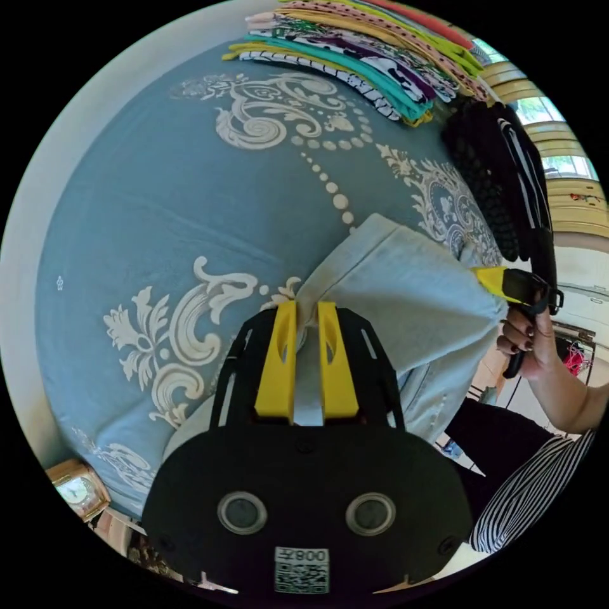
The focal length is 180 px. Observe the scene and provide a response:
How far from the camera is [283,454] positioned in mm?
45

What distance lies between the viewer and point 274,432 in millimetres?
51

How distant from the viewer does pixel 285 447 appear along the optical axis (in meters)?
0.05

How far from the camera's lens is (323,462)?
43 mm

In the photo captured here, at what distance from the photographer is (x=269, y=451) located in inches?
1.79

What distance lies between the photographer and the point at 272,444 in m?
0.05

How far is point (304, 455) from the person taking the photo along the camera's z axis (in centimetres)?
4.5
